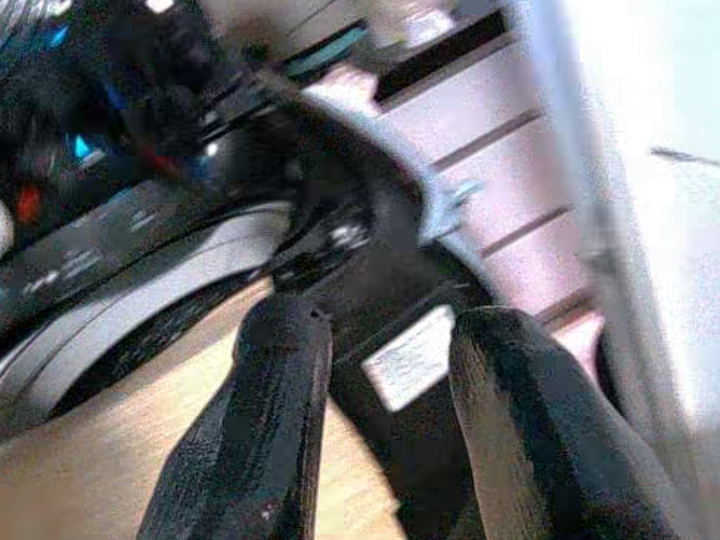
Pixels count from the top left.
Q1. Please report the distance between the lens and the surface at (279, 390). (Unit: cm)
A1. 7 cm

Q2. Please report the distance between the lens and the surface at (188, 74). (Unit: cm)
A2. 59 cm

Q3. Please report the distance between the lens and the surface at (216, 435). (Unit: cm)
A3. 7 cm

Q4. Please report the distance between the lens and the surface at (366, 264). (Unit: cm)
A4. 36 cm

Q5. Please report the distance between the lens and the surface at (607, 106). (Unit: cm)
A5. 28 cm

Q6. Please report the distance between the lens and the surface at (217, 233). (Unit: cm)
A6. 66 cm

